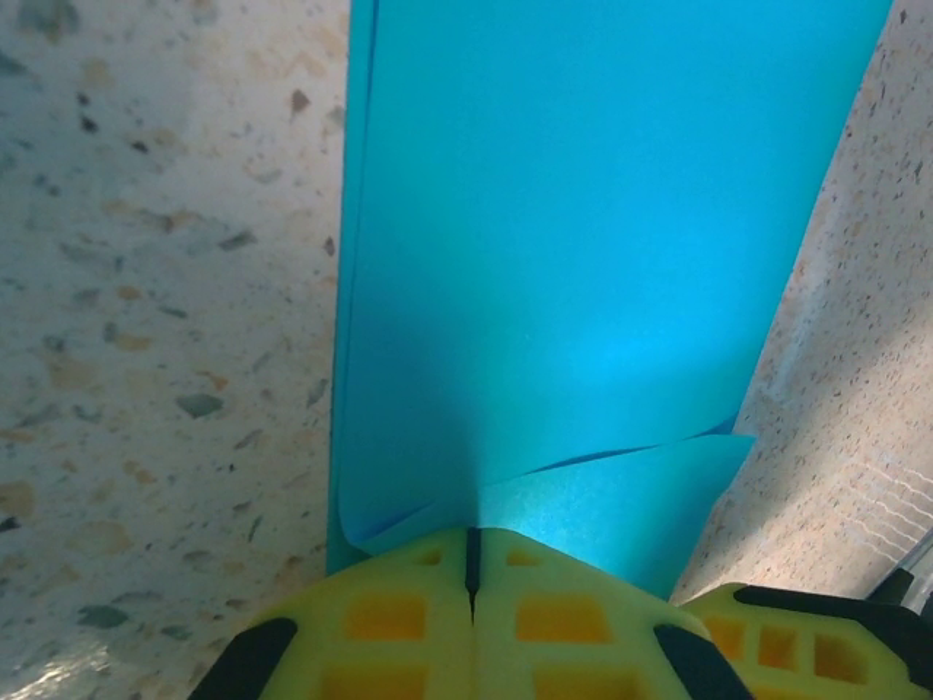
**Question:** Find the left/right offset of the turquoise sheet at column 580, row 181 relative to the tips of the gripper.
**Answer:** 0.014 metres to the right.

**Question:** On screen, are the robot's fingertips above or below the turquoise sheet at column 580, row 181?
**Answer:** Below.

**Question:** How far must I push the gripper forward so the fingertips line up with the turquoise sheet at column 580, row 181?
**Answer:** 0.012 metres.

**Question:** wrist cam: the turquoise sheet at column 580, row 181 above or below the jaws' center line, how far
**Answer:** 0.058 metres up.

